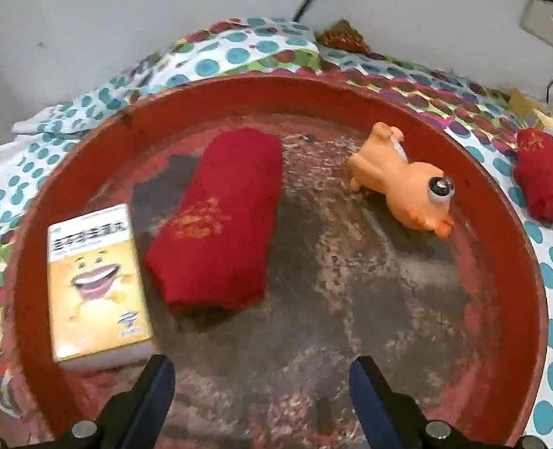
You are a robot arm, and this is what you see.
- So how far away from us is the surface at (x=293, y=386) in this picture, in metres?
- About 0.160m
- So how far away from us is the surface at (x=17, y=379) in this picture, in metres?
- About 0.112m
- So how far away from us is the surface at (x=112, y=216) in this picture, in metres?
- About 0.178m
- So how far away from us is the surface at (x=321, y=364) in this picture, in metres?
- About 0.168m
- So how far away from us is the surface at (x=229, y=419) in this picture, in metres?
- About 0.147m
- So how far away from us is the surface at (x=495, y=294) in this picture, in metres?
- About 0.199m
